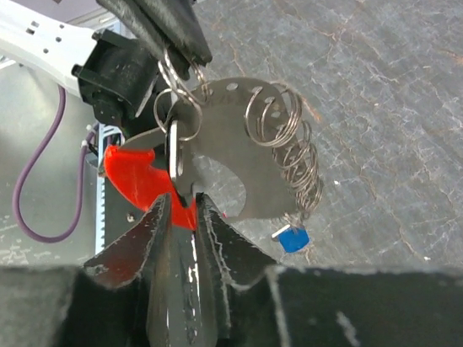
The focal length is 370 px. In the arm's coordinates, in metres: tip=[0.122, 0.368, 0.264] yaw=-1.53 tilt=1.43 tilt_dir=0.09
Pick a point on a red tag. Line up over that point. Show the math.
Red tag: pixel (142, 182)
Going straight down, the gripper lands at: (269, 300)
Error right in the picture ≈ -0.023 m
Error up in the picture ≈ 0.016 m
Picture right, in the arm's axes = (cos(yaw), sin(yaw)) = (cos(-1.53), sin(-1.53)) = (0.041, -0.999)
Picture up, in the arm's axes = (-sin(yaw), cos(yaw)) = (0.999, 0.041)
Move = error right × picture right + error up × picture up = -0.023 × (0.041, -0.999) + 0.016 × (0.999, 0.041) = (0.015, 0.024) m
Goal = tip + move = (0.122, 0.368) + (0.015, 0.024) = (0.137, 0.392) m
Distance to move = √(0.015² + 0.024²) = 0.028 m
Lined up already (within 0.02 m)? 0.028 ≥ 0.02, so no
